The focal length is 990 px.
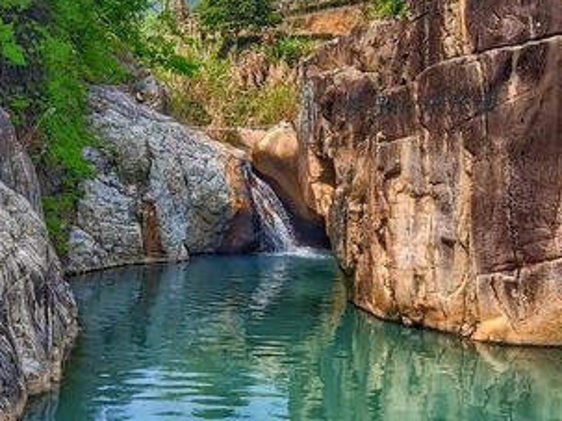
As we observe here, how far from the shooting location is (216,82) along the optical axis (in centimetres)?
3239

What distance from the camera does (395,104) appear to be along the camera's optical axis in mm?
13612

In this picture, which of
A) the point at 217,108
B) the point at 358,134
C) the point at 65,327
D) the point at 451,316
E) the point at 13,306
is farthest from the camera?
the point at 217,108

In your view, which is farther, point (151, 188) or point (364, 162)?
point (151, 188)

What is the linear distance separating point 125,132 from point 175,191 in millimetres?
1754

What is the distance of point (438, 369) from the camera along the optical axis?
440 inches

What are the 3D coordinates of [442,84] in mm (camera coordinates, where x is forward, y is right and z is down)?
(12599, 2058, -1607)

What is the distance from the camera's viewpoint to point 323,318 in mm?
14649

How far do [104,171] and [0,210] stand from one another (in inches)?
449

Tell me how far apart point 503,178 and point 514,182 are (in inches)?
5.9

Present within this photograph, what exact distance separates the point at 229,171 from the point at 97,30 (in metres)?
9.71

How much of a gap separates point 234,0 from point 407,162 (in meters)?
25.5

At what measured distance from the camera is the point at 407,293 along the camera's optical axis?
13513 millimetres

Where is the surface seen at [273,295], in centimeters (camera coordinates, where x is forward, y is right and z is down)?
(1690, -13, 146)

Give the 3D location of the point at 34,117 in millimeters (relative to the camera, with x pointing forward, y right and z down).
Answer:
(13249, -3287, -1236)

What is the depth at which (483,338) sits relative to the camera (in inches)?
490

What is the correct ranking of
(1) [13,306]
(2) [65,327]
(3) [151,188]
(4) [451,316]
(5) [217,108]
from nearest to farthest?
(1) [13,306], (2) [65,327], (4) [451,316], (3) [151,188], (5) [217,108]

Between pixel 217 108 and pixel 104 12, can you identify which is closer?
pixel 104 12

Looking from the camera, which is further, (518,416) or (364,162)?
(364,162)

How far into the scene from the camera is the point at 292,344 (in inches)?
497

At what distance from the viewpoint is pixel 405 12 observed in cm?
1413

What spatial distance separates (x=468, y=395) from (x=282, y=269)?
11.2 m

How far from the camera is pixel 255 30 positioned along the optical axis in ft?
125
